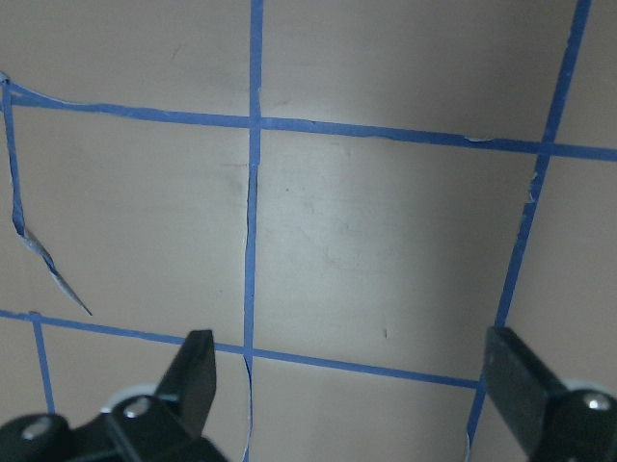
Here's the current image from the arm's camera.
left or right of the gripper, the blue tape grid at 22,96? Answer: Left
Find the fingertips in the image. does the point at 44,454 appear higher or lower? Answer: Lower
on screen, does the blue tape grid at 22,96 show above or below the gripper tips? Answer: Above
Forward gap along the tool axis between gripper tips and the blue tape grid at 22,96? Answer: 26.8 cm
